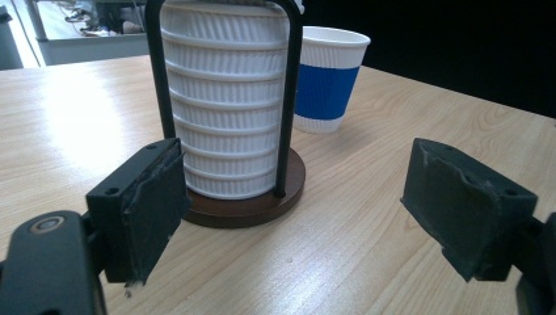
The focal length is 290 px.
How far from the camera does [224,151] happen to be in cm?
16.0

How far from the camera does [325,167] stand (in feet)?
0.783

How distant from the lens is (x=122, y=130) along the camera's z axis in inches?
10.49

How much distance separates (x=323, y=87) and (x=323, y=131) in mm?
48

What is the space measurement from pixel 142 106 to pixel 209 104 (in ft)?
0.673

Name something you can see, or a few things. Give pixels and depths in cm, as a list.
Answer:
- holder [243, 211]: 17.2 cm

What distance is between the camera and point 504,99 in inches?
20.62

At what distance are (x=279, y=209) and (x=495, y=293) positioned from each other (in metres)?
0.124

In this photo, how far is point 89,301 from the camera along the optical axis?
48 mm

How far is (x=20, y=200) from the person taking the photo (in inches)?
7.13

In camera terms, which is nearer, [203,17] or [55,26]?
[203,17]

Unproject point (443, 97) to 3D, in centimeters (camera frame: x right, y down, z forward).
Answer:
(24.4, -8.8, 41.6)

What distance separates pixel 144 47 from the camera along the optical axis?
1.749 meters

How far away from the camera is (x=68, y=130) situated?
0.850ft

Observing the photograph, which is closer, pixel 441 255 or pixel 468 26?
pixel 441 255

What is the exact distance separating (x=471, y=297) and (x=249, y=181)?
133 mm

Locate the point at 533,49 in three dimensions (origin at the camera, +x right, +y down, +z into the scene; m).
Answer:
(0.436, -0.185, 0.483)
